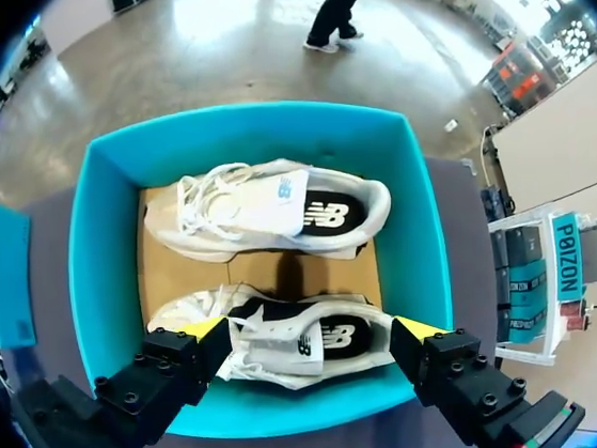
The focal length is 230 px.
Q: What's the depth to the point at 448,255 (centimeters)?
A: 34.3 centimeters
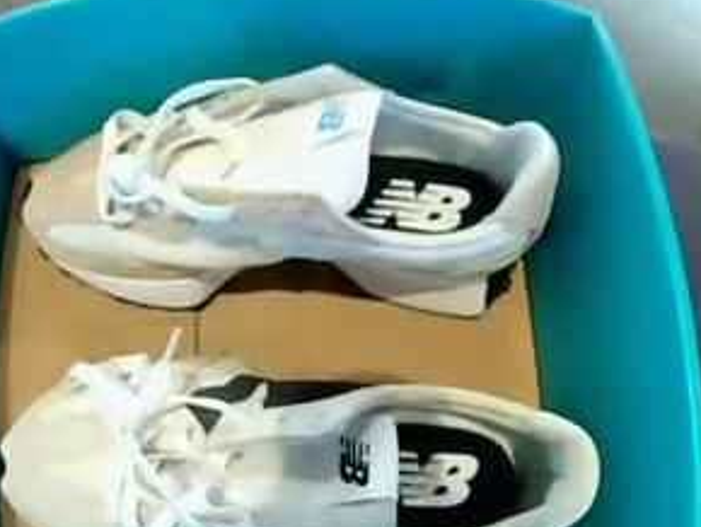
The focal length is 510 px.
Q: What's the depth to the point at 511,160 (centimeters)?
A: 24.6 centimeters
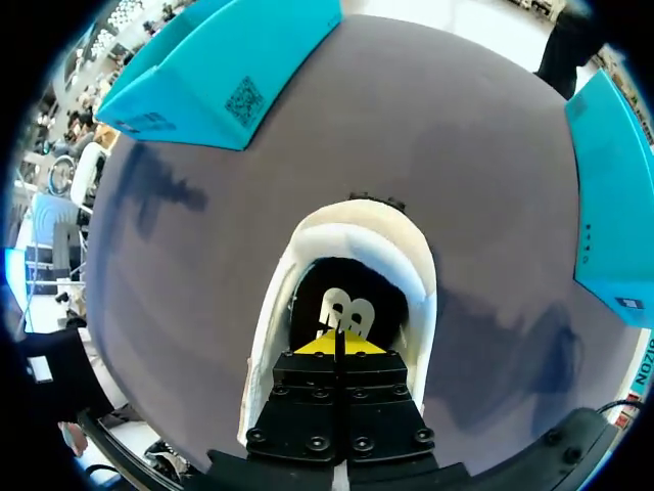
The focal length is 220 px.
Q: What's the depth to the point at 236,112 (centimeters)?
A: 15.4 centimeters
